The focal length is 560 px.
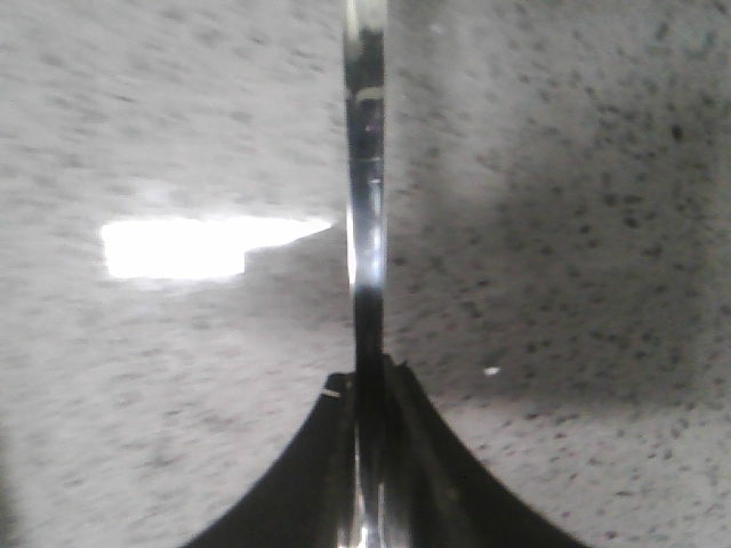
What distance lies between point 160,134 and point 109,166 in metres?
0.016

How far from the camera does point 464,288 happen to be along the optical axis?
5.37 inches

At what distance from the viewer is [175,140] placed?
5.28 inches

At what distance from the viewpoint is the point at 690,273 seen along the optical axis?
0.426ft

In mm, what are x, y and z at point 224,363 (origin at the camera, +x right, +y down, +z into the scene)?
(-36, 27, 149)

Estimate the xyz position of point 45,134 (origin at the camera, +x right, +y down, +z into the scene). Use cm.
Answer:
(-7.7, -3.1, 13.7)

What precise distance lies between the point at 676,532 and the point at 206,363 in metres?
0.132

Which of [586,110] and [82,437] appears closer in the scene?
[586,110]

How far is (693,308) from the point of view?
13.2cm

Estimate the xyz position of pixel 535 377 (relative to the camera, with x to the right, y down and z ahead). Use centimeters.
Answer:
(4.3, 2.9, 14.1)

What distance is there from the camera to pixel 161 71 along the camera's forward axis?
13.0cm

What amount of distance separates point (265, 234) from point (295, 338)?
0.092 ft

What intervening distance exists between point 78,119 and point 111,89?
0.011 metres

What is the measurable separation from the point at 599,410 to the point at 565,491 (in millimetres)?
25

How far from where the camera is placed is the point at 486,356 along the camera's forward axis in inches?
5.54

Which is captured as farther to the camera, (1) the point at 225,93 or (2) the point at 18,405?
(2) the point at 18,405

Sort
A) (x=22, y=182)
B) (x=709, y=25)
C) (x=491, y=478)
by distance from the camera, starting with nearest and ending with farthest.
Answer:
(x=491, y=478)
(x=709, y=25)
(x=22, y=182)

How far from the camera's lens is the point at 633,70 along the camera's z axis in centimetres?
11.9

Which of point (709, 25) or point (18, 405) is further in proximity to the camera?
point (18, 405)

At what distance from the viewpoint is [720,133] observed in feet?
0.397

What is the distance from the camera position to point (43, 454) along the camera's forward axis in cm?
16.4

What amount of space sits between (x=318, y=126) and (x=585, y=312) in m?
0.077

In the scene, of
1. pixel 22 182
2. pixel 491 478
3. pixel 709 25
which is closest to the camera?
pixel 491 478
